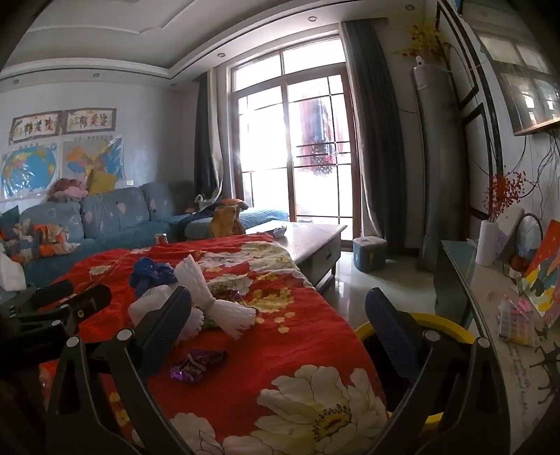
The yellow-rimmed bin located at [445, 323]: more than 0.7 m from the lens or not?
no
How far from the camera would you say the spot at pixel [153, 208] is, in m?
2.54 m.
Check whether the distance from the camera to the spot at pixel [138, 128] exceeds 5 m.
no
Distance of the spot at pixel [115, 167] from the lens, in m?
The spot at pixel [115, 167] sits about 2.25 m away.
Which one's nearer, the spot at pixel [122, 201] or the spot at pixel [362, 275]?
The spot at pixel [362, 275], by the look of it.
